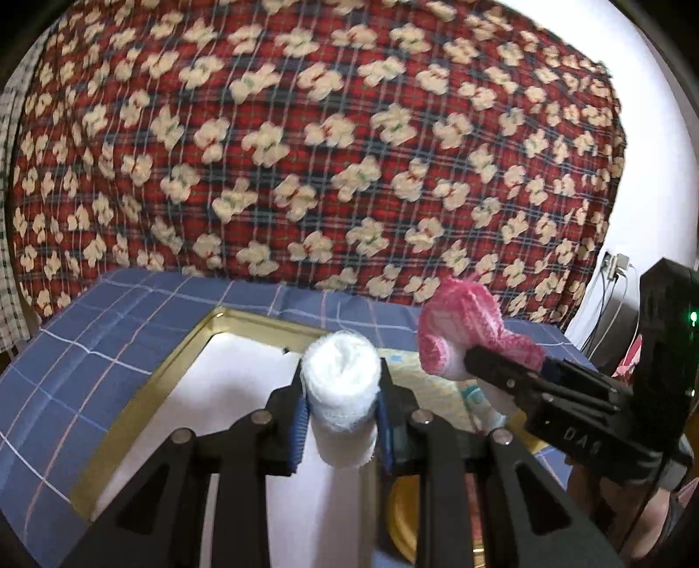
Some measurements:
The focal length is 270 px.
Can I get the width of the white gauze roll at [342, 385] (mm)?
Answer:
Around 25 millimetres, I'd say.
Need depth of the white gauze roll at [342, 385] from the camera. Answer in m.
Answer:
It's about 0.090 metres away.
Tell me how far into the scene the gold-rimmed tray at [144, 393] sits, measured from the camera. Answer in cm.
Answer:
Roughly 17.1 centimetres.
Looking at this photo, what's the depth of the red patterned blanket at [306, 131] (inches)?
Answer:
Around 14.0 inches.
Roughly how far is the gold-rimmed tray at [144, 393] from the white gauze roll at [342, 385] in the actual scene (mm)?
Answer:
roughly 192 millimetres
